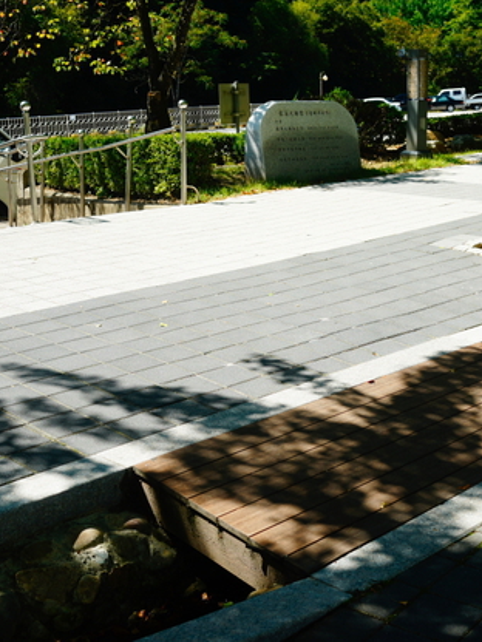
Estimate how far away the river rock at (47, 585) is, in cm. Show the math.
Edge pixels: (14, 576), (78, 580)
Real size ≈ 19.4 cm
Size in pixels = sqrt((78 - 14)^2 + (580 - 576)^2) = 64 px
Focal length ≈ 1050 px
Distance from the camera = focal length * real size / size in pixels = 1050 * 19.4 / 64 = 318.3 cm
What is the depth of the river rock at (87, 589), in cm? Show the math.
Edge pixels: (87, 574), (87, 604)
Real size ≈ 9.2 cm
Size in pixels = 604 - 574 = 30 px
Distance from the camera = focal length * real size / size in pixels = 1050 * 9.2 / 30 = 322.0 cm
